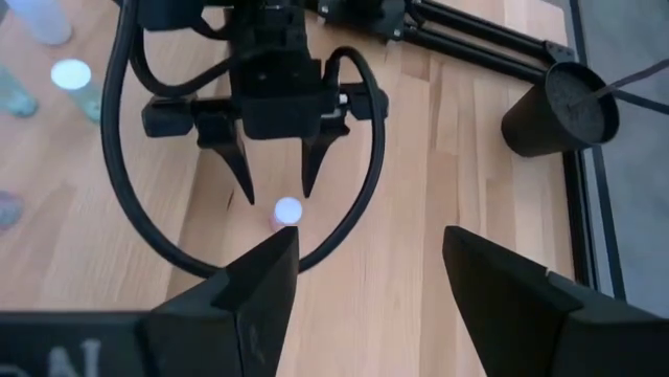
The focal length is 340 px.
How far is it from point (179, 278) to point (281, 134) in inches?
8.30

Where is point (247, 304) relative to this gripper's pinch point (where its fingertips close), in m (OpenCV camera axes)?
(-0.028, 0.004, -0.044)

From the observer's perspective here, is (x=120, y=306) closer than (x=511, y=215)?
Yes

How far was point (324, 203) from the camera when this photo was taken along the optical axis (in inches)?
15.90

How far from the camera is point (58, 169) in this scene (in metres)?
0.291

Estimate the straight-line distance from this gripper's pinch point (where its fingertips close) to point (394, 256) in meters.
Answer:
0.316

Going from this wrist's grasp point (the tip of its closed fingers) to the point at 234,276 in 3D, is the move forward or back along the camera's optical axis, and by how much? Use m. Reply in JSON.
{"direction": "back", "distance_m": 0.038}

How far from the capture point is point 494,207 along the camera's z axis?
18.85 inches

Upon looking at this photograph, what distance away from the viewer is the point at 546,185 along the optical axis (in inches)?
20.46

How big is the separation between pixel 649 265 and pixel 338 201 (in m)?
2.152

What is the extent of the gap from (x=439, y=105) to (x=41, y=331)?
52.0 cm

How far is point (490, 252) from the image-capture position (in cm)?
8.4

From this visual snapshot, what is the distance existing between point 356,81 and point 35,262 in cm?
39.7

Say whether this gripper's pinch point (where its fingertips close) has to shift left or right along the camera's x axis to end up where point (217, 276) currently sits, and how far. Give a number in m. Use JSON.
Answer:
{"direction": "left", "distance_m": 0.036}

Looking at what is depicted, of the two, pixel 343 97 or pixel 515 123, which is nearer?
pixel 343 97

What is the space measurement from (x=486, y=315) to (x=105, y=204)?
0.322 metres

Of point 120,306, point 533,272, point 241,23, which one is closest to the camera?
point 533,272

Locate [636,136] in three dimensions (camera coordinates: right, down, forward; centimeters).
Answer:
(181.8, -30.3, 201.7)

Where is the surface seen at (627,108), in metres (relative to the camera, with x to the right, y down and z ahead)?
(1.817, -0.488, 2.073)

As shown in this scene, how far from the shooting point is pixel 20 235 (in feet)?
0.885

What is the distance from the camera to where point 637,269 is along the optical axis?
171.6cm

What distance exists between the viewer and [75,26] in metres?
0.330

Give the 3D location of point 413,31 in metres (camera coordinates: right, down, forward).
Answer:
(0.116, -0.231, 0.501)

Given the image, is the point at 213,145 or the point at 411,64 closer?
the point at 213,145

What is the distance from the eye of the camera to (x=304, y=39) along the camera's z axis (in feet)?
0.740

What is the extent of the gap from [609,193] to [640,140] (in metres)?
0.505

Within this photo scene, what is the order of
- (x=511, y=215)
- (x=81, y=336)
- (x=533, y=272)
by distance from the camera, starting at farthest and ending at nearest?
(x=511, y=215)
(x=533, y=272)
(x=81, y=336)
